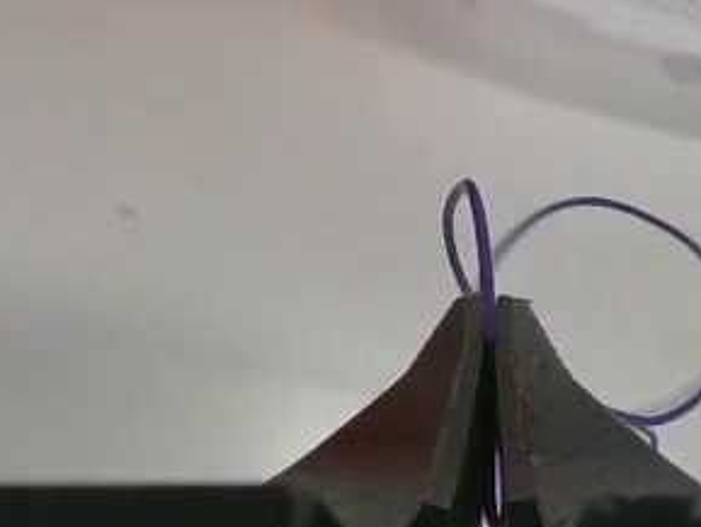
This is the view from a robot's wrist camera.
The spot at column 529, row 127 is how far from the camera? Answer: 0.441 m
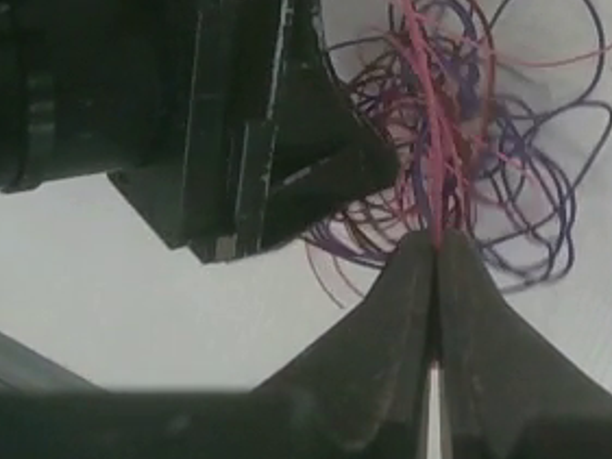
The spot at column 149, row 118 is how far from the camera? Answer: 0.231 m
